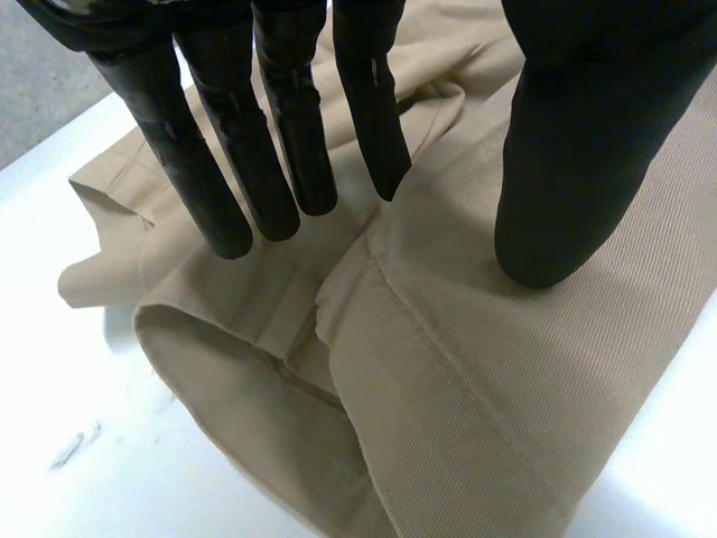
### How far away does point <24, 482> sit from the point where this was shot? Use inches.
It's about 7.4 inches away.

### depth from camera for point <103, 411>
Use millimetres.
Looks like 196 millimetres.

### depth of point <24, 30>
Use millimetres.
553 millimetres, roughly.

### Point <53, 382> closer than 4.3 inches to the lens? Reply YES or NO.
NO.

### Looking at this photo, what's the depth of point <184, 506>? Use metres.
Point <184, 506> sits about 0.152 metres away.

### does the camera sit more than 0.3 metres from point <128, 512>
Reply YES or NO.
NO.

